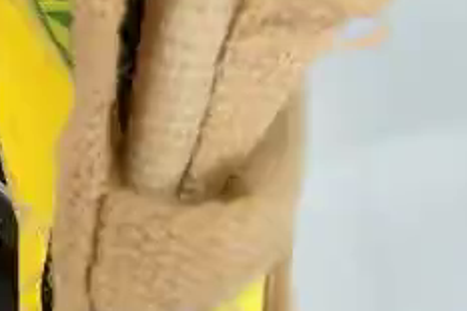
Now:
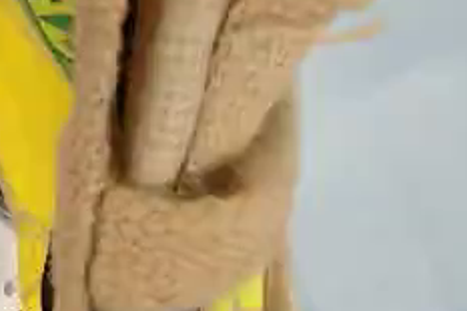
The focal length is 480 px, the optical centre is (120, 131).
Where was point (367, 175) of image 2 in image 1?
[339, 238]
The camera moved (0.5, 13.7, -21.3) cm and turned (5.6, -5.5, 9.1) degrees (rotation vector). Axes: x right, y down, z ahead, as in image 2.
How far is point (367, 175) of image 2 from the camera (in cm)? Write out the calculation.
Same point in image 1: (339, 238)
Lens distortion: small
Without the rotation = (339, 238) rotated by (-5.6, 5.5, -9.1) degrees = (423, 252)
Shift in y = 252 - 175 = 77 px
Pixels from centre = 252 - 131 = 121 px
Depth = (focal length × move down - pixels from centre × move ahead) / shift = (480 × 13.7 - 121 × (-21.3)) / 77 = (6576 - (-2577.3)) / 77 = 9153.3 / 77 = 118.9 cm
